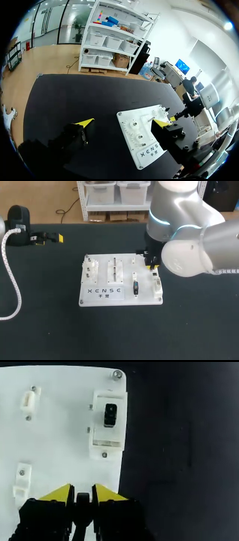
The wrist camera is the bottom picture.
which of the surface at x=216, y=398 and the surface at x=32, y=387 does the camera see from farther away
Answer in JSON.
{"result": "surface at x=216, y=398"}

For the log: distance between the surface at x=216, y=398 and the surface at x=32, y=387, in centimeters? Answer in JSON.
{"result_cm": 23.2}

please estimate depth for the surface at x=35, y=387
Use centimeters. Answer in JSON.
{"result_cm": 13.4}

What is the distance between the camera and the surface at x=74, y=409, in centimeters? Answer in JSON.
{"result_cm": 14.4}

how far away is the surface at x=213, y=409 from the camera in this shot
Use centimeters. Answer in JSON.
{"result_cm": 18.2}

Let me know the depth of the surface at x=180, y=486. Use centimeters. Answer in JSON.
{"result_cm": 17.4}

